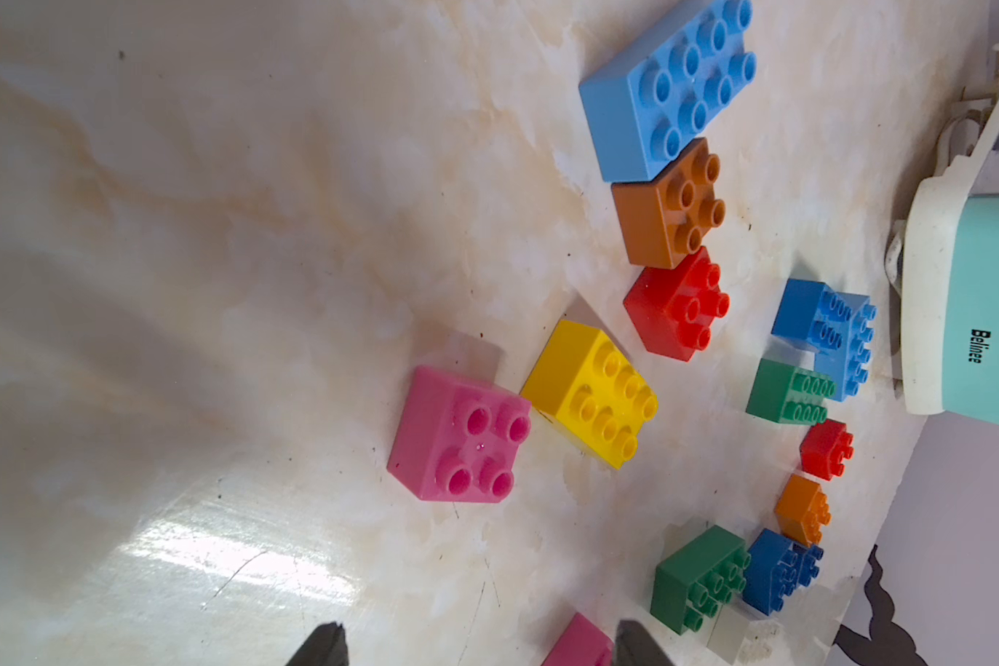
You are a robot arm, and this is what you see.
> Horizontally speaking, does the green brick at (x=698, y=579) need to move left or right to be in the middle of the image?
left
> For the small pink brick at (x=465, y=423) to end up at the green brick at (x=698, y=579), does it shift right or left?
right
> Does the yellow brick at (x=596, y=399) measure narrower than 0.05 meters?
yep
> The green brick at (x=698, y=579) stays where it is. Does the yellow brick at (x=596, y=399) need to move up or down in the image to get there?
down
> If the green brick at (x=698, y=579) were slid to the small pink brick at (x=465, y=423), which way would it move in the image, down or up?
up
> Is the small pink brick at (x=465, y=423) wider than 0.07 meters across?
nope
> In the robot's view, is the green brick at (x=698, y=579) wider than 0.02 meters?
yep
